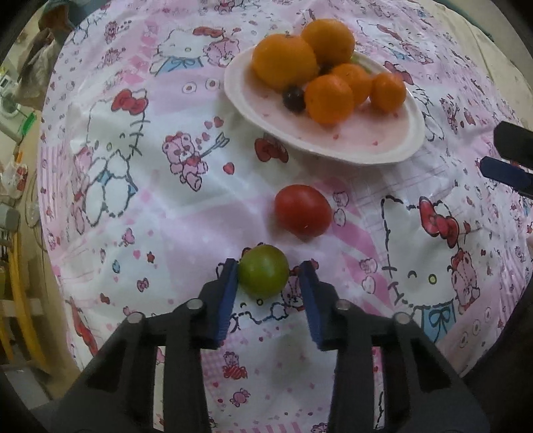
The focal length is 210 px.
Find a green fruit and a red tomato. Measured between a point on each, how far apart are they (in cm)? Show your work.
Green fruit: pixel (263, 268), depth ≈ 11.3 cm
Red tomato: pixel (302, 211), depth ≈ 12.3 cm
Gap in the image plane ≈ 4.0 cm
Depth gap = 12.3 − 11.3 = 1.0 cm
Total distance = √(gap in the image plane² + depth gap²) = √(4.0² + 1.0²) = 4.1 cm
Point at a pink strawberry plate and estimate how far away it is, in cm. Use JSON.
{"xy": [369, 137], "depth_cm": 15.9}
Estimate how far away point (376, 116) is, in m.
0.17
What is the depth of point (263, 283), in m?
0.11
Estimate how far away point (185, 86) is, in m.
0.15
